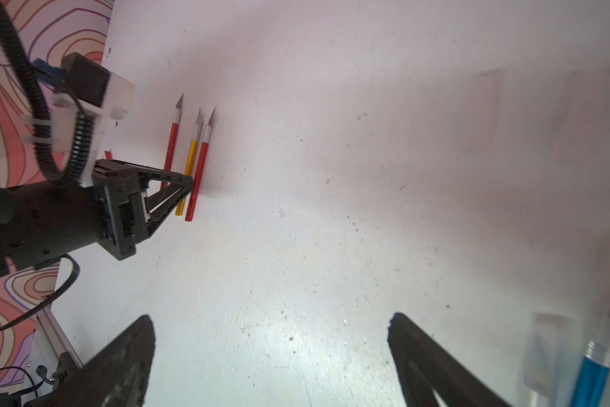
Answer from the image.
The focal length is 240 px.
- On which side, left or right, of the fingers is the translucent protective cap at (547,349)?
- Right.
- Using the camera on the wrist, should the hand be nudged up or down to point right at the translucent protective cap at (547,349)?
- Down.
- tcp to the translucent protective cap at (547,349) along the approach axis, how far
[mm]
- 19 millimeters.
